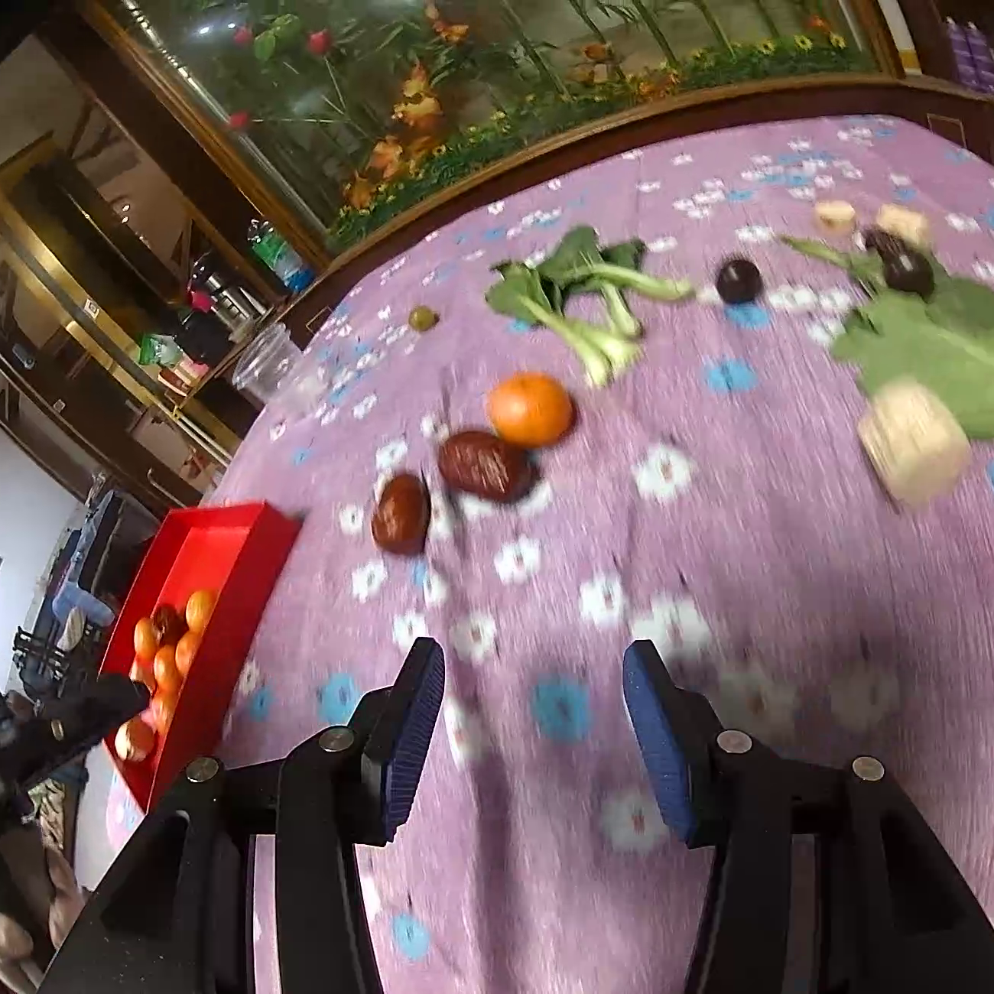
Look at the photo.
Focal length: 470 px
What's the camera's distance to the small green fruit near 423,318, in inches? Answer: 15 inches
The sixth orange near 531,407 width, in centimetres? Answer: 4 centimetres
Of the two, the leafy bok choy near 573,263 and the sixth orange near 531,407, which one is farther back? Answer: The leafy bok choy
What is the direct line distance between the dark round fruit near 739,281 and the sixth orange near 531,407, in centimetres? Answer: 13 centimetres
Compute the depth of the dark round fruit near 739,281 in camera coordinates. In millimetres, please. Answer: 199 millimetres
